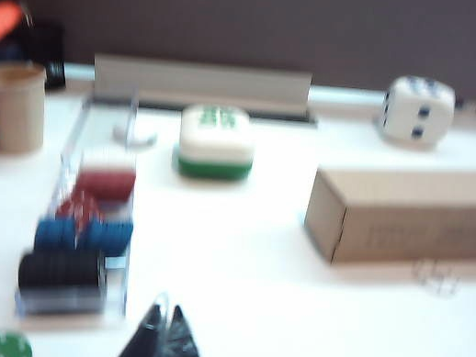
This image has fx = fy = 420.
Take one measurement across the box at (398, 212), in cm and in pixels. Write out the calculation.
Real size ≈ 8.2 cm
Edge pixels: (398, 171), (398, 260)
Size in the image = 260 - 171 = 89 px
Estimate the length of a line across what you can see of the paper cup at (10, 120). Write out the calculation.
Real size ≈ 10.7 cm
Edge pixels: (10, 62), (10, 152)
Size in the image = 152 - 62 = 90 px
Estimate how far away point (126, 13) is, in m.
0.702
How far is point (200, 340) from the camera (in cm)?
29.2
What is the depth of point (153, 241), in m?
0.380
